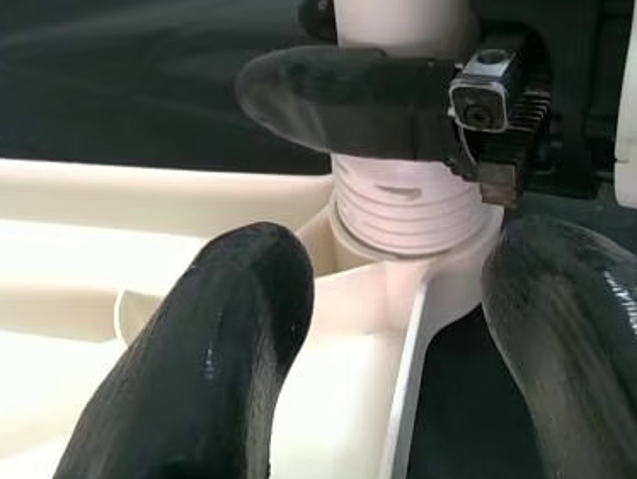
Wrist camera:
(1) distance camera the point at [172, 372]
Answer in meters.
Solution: About 0.065 m.
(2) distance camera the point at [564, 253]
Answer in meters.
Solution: About 0.079 m.
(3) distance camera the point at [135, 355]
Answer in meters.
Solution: About 0.070 m.
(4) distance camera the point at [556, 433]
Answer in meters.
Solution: About 0.075 m.
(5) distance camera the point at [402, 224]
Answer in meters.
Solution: About 0.204 m.
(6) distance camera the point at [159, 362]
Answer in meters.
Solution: About 0.066 m.
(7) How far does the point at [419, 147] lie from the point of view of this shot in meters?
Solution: About 0.162 m.
